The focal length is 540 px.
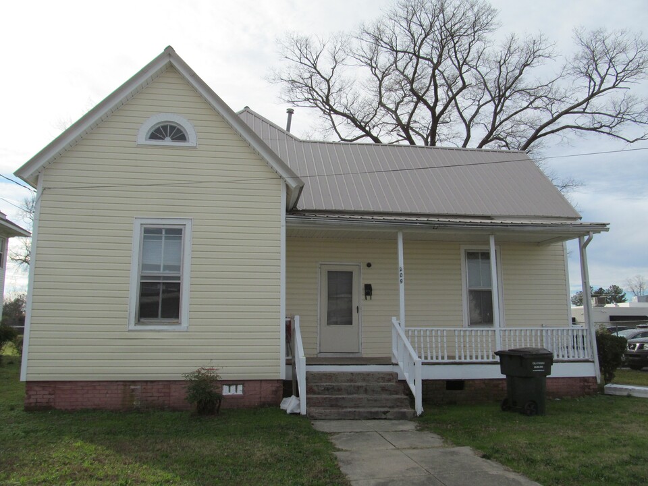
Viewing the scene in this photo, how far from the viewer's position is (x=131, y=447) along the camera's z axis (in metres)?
6.77

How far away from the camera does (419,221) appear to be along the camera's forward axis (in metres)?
10.7

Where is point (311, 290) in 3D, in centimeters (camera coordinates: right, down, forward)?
(-27, 103, 1168)

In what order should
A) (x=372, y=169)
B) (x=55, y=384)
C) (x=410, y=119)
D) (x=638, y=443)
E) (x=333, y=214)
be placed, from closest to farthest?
(x=638, y=443)
(x=55, y=384)
(x=333, y=214)
(x=372, y=169)
(x=410, y=119)

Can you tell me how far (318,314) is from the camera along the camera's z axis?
11602mm

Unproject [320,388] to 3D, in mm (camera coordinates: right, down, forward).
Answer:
(-54, 2574, 9531)

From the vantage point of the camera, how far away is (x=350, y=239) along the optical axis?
39.5 feet

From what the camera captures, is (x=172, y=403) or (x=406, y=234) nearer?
(x=172, y=403)

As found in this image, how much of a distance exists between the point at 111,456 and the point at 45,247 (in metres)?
4.38

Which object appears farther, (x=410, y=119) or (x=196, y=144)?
(x=410, y=119)

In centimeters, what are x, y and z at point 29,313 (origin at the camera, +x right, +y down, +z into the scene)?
(-494, 118, 902)

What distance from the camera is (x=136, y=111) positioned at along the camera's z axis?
9.84 m

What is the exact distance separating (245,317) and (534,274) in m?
7.11

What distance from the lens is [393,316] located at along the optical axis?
1168 cm

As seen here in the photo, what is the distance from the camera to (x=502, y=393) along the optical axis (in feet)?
35.6

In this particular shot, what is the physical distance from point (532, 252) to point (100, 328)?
9552 mm

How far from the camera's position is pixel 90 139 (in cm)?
964

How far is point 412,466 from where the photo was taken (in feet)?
20.6

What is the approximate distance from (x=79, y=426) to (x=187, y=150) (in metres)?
4.92

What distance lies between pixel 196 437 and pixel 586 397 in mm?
8056

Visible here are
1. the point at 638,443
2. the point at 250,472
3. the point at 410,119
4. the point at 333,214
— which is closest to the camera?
the point at 250,472

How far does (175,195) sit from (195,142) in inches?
41.5
